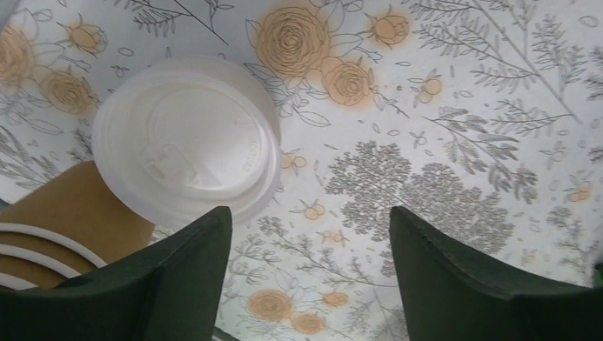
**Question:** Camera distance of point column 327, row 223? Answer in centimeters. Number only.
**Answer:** 27.8

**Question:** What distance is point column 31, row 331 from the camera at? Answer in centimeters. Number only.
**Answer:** 5.0

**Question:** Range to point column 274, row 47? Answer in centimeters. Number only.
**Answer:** 21.5

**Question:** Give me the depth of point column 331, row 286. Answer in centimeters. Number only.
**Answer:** 31.2

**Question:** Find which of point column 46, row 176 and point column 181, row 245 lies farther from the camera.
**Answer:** point column 46, row 176

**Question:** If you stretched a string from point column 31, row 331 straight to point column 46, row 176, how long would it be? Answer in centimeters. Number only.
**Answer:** 25.4

